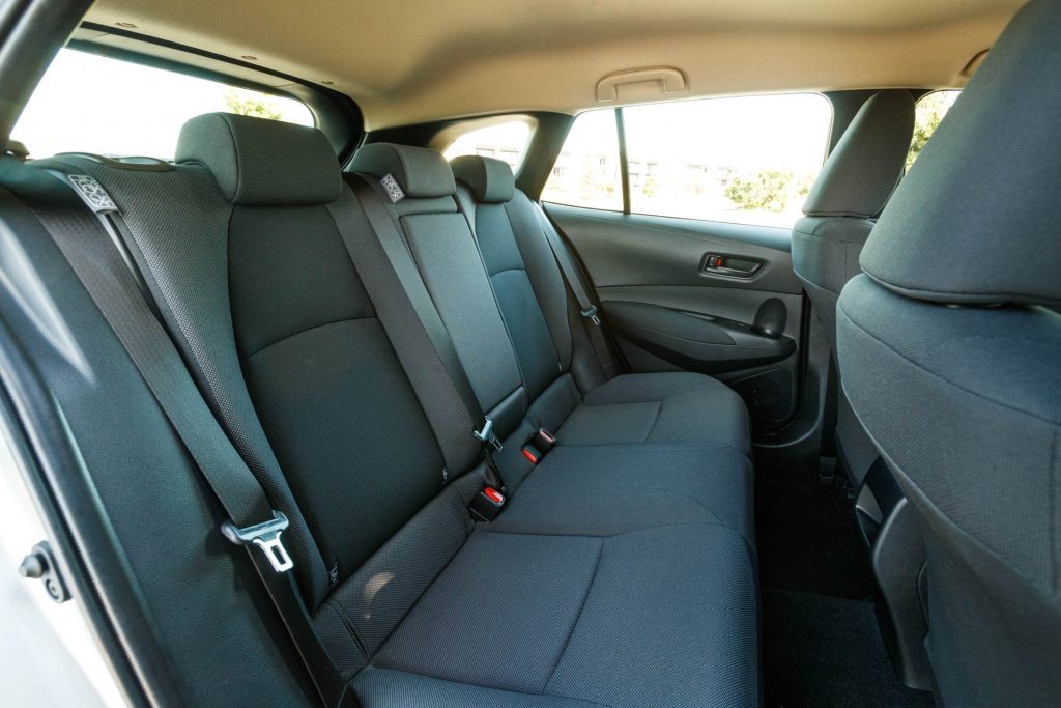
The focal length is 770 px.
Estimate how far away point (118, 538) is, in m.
0.817
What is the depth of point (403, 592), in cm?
119.8
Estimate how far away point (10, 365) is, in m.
0.790
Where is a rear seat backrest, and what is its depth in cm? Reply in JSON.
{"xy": [283, 330], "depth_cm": 116.7}
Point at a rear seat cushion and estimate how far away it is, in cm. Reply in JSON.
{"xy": [632, 489], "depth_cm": 142.2}
